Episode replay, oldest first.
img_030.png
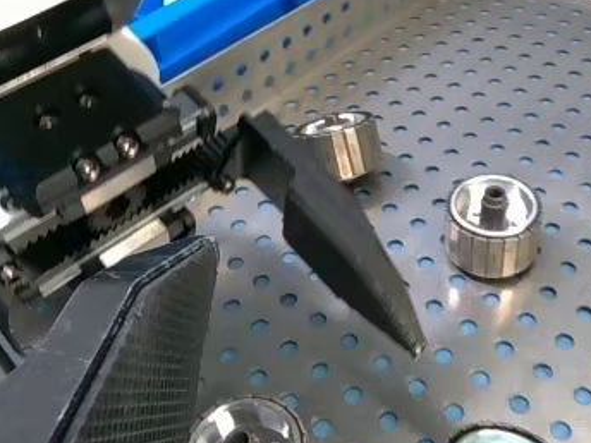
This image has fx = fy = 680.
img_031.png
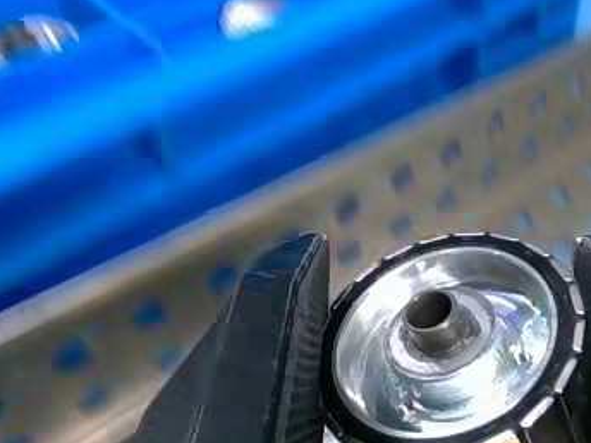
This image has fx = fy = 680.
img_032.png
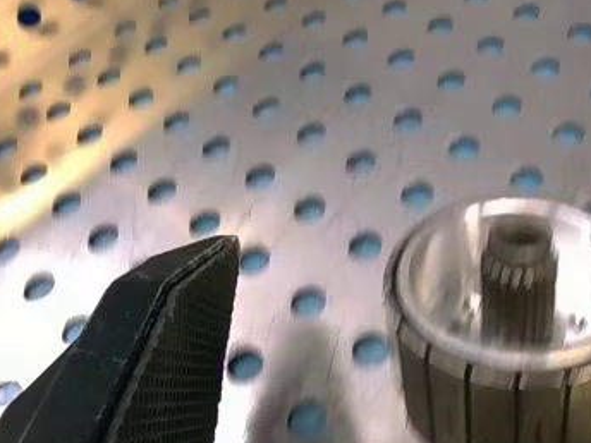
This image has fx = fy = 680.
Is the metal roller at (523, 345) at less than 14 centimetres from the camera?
Yes
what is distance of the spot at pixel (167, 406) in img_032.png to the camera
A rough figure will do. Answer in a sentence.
I'd say 7 centimetres.
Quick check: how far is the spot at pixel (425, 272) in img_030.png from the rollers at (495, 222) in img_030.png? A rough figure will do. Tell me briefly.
Looks like 3 centimetres.
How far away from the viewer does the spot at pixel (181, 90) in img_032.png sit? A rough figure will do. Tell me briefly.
Close to 18 centimetres.
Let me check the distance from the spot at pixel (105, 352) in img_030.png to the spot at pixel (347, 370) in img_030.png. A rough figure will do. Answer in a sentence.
I get 17 centimetres.
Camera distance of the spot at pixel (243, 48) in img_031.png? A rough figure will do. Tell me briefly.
Roughly 13 centimetres.
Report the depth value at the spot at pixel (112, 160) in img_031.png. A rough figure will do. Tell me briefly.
Somewhere near 13 centimetres.
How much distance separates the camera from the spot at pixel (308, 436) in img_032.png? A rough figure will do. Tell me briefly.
11 centimetres.
